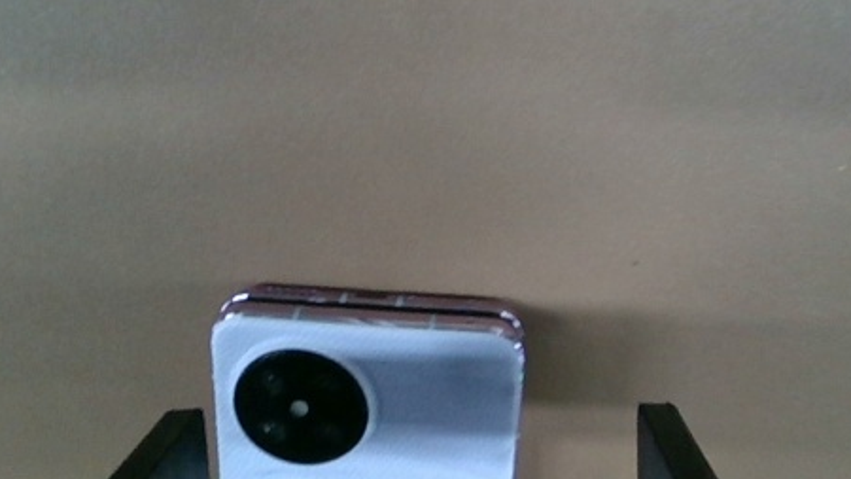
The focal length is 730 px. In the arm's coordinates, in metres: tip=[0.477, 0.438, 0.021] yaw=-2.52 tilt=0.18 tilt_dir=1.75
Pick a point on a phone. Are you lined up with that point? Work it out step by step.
Phone: at (369, 461)
Where the gripper would land: (426, 404)
Error right in the image ~ -0.015 m
Error up in the image ~ -0.015 m
Image right, in the arm's axes = (cos(yaw), sin(yaw)) = (cos(-2.52), sin(-2.52)) = (-0.813, -0.582)
Image up, in the arm's axes = (-sin(yaw), cos(yaw)) = (0.582, -0.813)
Move = error right * image right + error up * image up = -0.015 * (-0.813, -0.582) + (-0.015) * (0.582, -0.813) = (0.003, 0.021) m
Goal = tip + move = (0.477, 0.438) + (0.003, 0.021) = (0.480, 0.459) m
Distance to move = sqrt(0.003**2 + 0.021**2) = 0.021 m
Lined up (within 0.02 m)? 0.021 >= 0.02, so no
